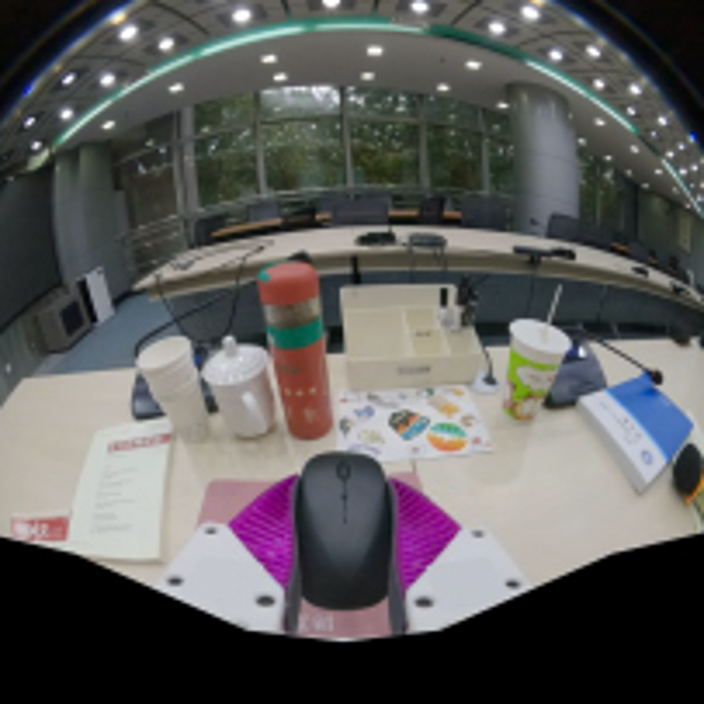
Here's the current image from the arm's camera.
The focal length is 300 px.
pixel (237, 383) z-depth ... 33.7 centimeters
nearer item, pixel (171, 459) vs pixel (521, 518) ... Pixel (521, 518)
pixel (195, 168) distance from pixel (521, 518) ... 542.8 centimeters
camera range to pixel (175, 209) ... 390.8 centimeters
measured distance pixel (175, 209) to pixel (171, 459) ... 505.6 centimeters
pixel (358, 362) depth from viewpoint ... 45.8 centimeters
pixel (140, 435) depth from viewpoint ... 38.2 centimeters
